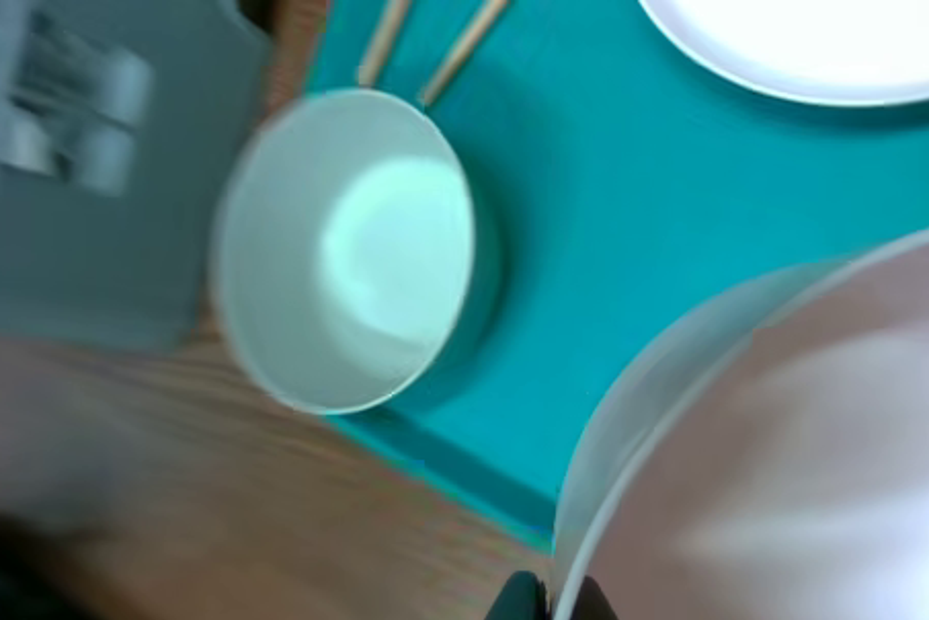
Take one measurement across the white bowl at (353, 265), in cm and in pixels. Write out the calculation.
Real size ≈ 11.0 cm
Edges: (216, 298), (472, 203)
Size in pixels = √((472 − 216)² + (298 − 203)²) = 273 px
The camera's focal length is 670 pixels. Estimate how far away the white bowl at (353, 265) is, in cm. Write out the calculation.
Distance = focal length × real size ÷ size in pixels = 670 × 11.0 ÷ 273 = 27.0 cm
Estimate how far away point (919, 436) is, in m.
0.13
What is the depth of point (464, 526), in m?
0.28
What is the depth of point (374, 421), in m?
0.29
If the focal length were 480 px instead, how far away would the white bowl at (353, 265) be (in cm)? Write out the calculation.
Distance = focal length × real size ÷ size in pixels = 480 × 11.0 ÷ 273 = 19.3 cm
